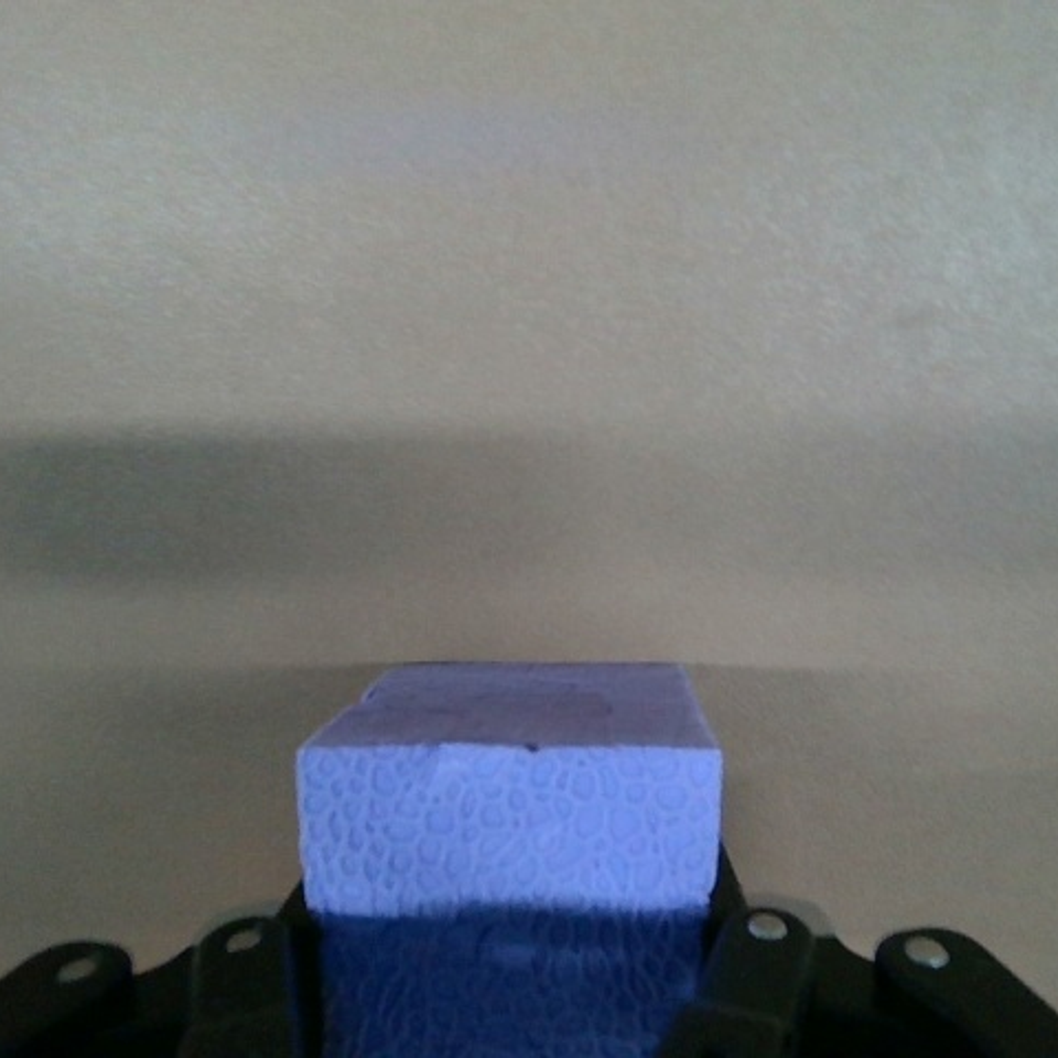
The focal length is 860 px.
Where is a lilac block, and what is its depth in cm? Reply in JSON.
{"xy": [479, 783], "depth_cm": 11.1}
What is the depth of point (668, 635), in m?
0.170
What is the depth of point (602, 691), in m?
0.146
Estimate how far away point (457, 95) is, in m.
0.155
